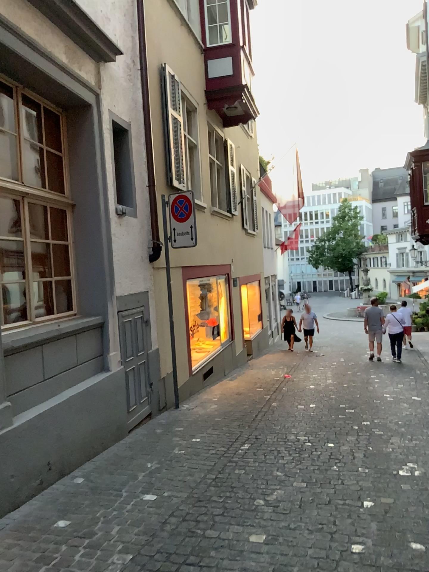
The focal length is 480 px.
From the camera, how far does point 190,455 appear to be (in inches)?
183

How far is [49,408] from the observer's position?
3973mm

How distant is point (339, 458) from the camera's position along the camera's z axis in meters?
4.44

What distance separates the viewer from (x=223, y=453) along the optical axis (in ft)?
15.4

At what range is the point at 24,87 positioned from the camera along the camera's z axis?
15.0 ft

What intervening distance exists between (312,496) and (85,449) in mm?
2176

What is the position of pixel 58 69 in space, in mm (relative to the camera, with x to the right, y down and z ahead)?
(-1440, -1950, 4418)

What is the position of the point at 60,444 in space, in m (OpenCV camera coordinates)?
(-1.32, 1.42, 4.10)

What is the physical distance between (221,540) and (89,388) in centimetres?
218

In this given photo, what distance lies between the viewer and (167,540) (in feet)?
9.92

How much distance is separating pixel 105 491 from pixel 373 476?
87.2 inches

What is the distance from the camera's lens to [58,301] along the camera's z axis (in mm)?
4930

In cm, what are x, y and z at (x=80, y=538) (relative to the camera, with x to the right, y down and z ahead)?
(-85, 166, 306)

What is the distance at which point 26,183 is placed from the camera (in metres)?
4.68

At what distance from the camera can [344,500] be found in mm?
3518
